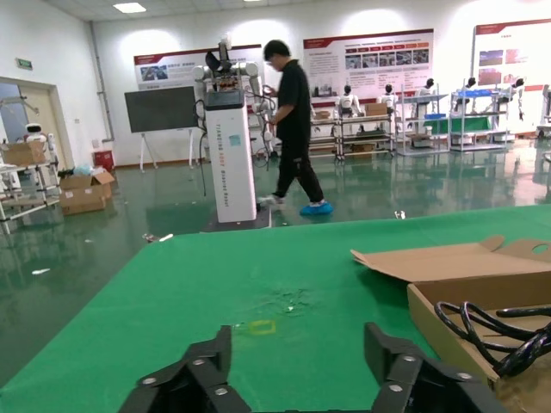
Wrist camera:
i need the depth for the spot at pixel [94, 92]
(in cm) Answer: 648 cm.
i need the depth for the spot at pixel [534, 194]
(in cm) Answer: 333 cm.
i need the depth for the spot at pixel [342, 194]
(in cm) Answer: 389 cm.
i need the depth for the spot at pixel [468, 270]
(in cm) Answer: 57 cm.
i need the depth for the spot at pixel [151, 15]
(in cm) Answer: 623 cm.
